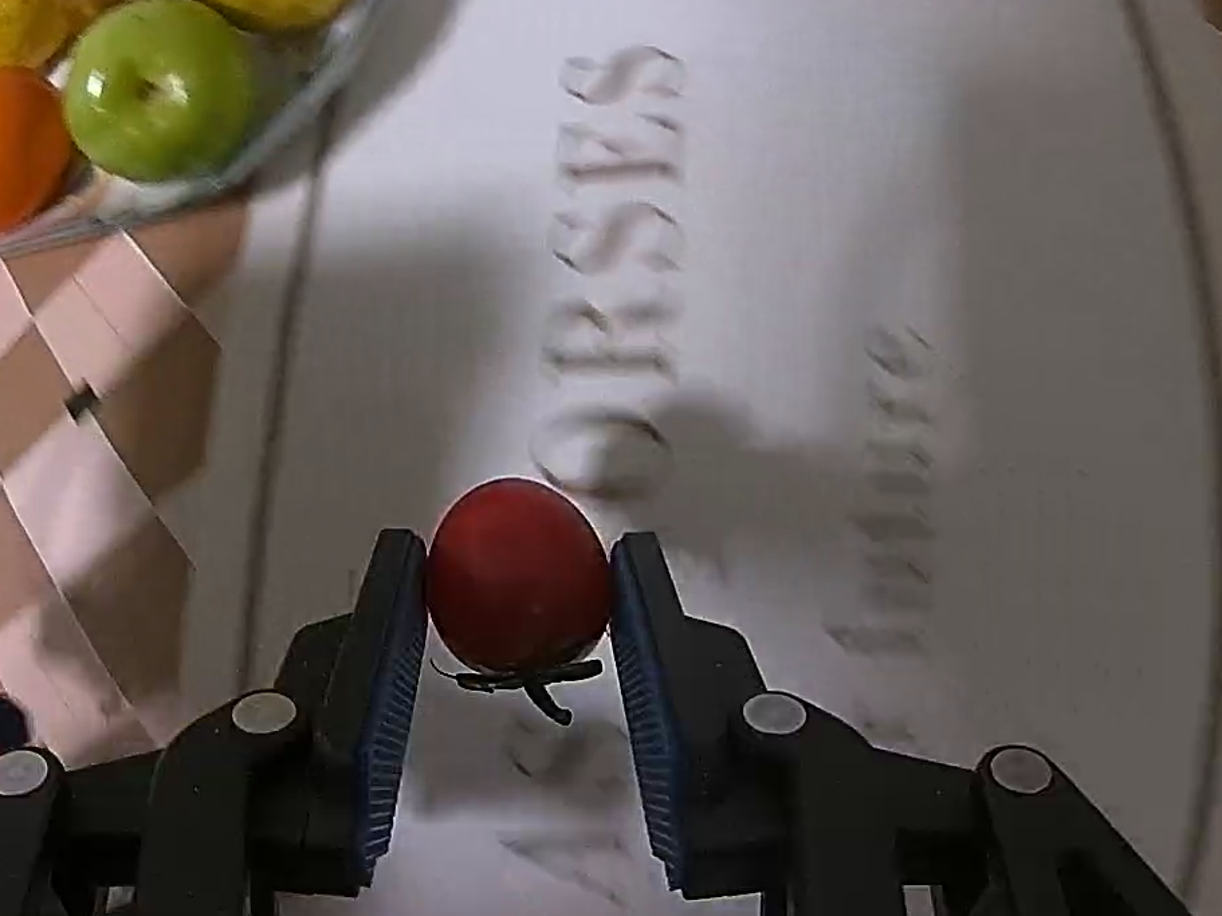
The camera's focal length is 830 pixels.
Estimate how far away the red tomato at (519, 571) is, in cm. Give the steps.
True size: about 2.7 cm
Endpoints: (519, 479), (519, 671)
Size in pixels = 671 - 479 = 192 px
Depth = focal length * true size / size in pixels = 830 * 2.7 / 192 = 11.7 cm
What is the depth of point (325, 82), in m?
0.21
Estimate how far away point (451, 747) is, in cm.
16.4
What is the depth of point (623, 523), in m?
0.17
